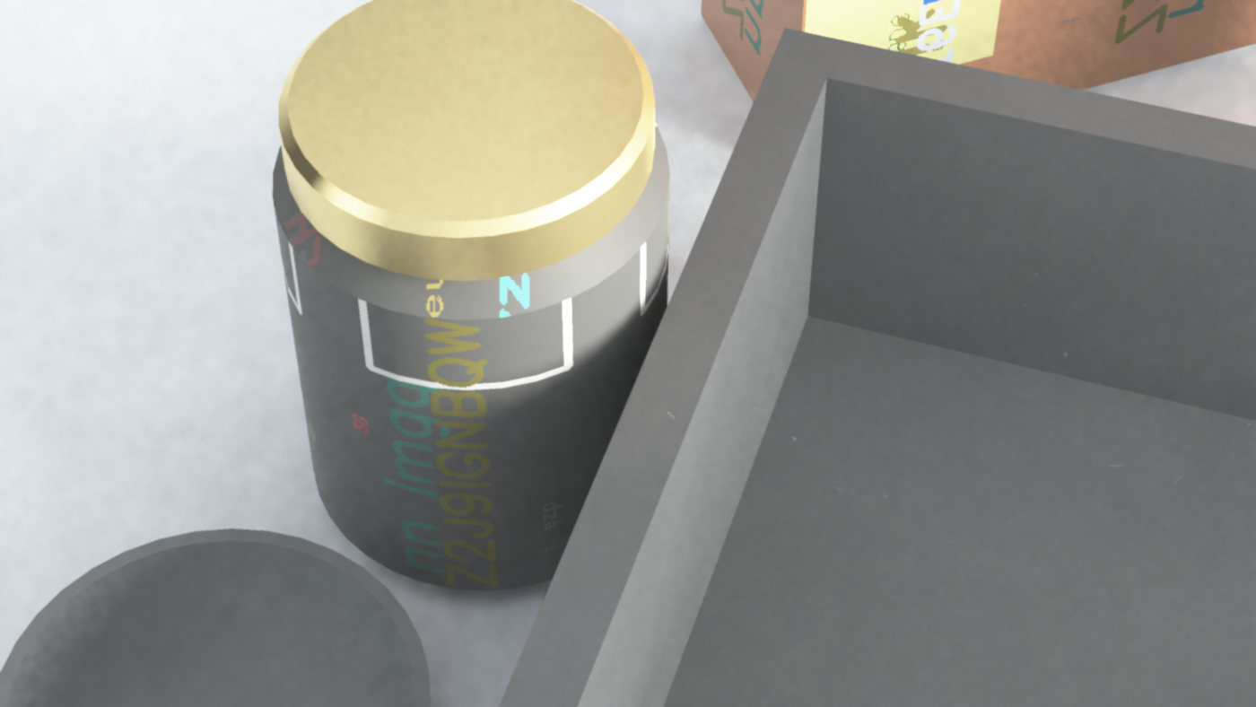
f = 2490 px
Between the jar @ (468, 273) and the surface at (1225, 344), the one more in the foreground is the jar @ (468, 273).
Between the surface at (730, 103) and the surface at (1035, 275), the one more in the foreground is the surface at (1035, 275).
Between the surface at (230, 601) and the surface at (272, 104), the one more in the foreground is the surface at (230, 601).
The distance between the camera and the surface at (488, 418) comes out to 467 millimeters.
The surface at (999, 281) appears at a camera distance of 534 millimeters.
